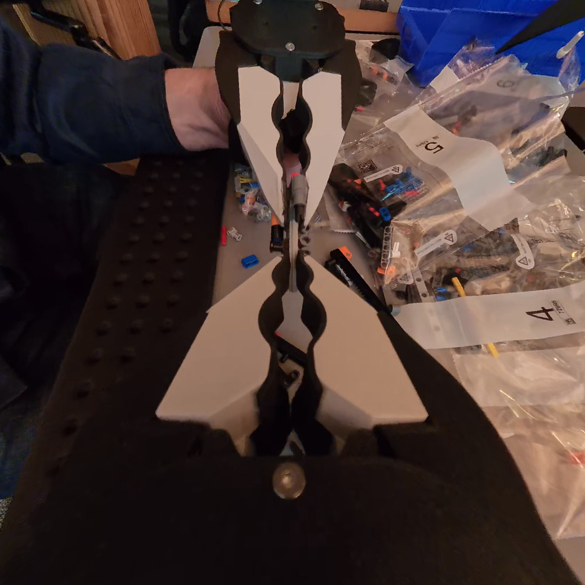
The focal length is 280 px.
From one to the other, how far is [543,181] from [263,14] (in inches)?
9.83

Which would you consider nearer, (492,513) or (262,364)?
(492,513)

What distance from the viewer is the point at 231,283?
0.26m

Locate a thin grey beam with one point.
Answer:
[294, 260]

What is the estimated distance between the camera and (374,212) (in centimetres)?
26.8

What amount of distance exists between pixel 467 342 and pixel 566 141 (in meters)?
0.41

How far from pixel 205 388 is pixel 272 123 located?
0.495 feet

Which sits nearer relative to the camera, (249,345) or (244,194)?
(249,345)

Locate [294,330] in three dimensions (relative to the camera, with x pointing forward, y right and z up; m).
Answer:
(0.240, 0.001, -0.033)

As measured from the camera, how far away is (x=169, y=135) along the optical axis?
0.28 m

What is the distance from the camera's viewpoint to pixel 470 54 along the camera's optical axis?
0.41 m

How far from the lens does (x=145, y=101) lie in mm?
262

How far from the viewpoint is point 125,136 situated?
28.0 centimetres

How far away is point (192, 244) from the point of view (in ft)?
0.83

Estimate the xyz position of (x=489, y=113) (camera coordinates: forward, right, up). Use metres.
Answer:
(0.268, 0.190, 0.173)

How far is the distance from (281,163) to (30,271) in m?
0.36

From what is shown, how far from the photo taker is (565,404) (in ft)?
0.67

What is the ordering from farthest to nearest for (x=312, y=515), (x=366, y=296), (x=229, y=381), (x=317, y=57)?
(x=366, y=296)
(x=317, y=57)
(x=229, y=381)
(x=312, y=515)
